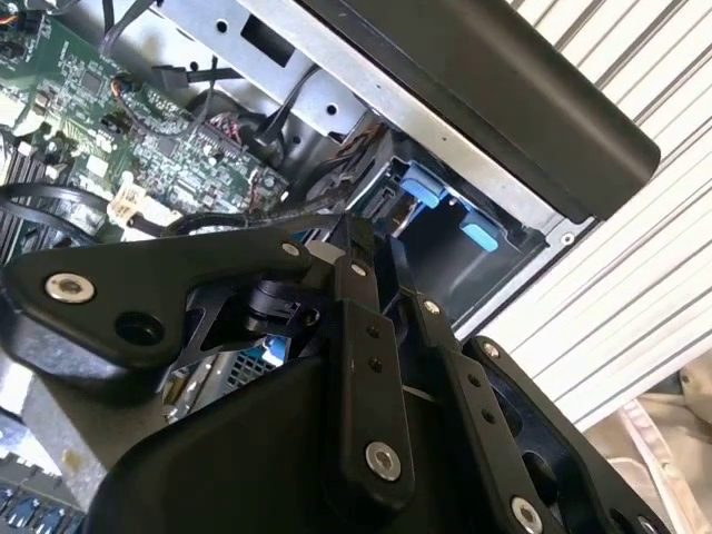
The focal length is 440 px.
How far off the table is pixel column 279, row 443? Roughly 10.7 in
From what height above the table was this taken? Roughly 12.4 in
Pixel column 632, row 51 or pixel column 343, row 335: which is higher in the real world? Pixel column 343, row 335
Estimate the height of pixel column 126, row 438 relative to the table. Roughly 10.8 in
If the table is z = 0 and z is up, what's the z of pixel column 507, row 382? Roughly 9.3 in
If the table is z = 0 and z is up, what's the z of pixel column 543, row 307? Roughly 0.0 in
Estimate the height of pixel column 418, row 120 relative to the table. Roughly 6.5 in
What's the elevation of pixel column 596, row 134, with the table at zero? Roughly 6.5 in
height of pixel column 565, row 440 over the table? Roughly 9.9 in
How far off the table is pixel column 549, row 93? Roughly 6.5 in
